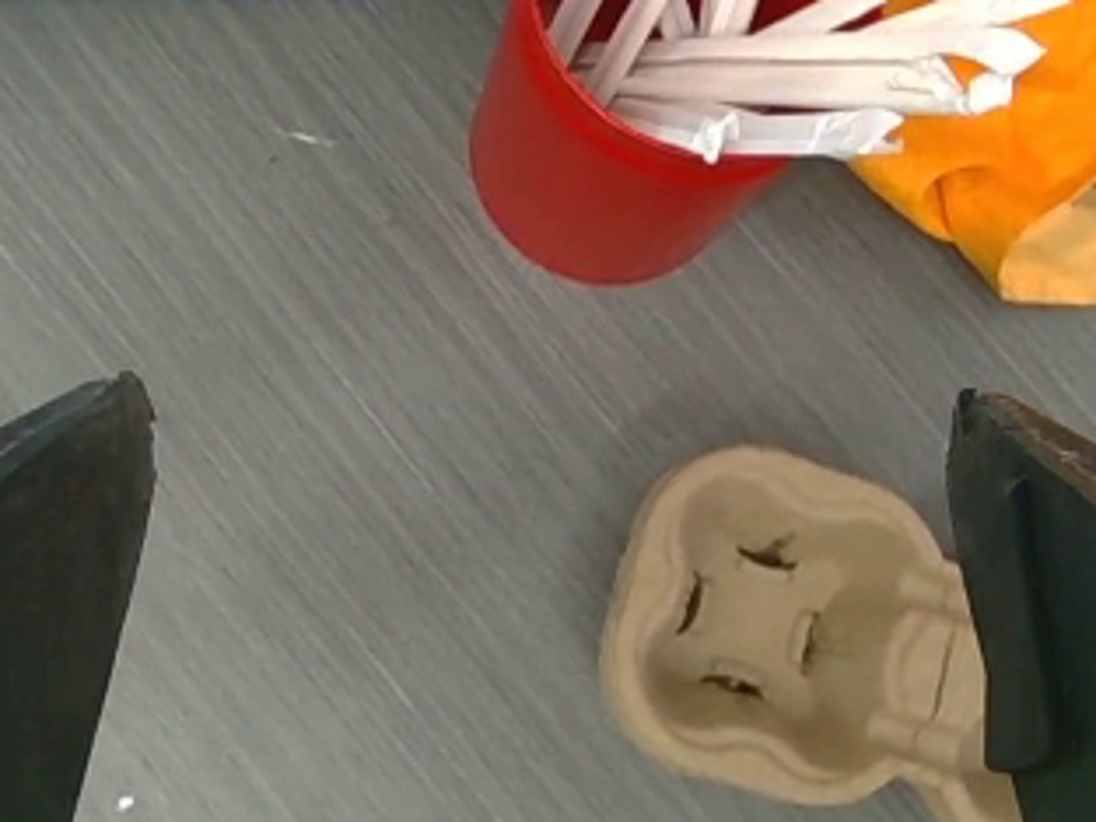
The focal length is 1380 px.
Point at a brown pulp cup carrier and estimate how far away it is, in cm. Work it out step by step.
Location: (793, 659)
Endpoints: (799, 802), (890, 494)
Apparent span = √((890 - 799)² + (802 - 494)²) = 321 px
Real span ≈ 10.1 cm
Distance = focal length × real span / apparent span = 1380 × 10.1 / 321 = 43.4 cm
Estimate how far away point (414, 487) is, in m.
0.49
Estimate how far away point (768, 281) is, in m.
0.54
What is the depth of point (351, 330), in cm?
50.3
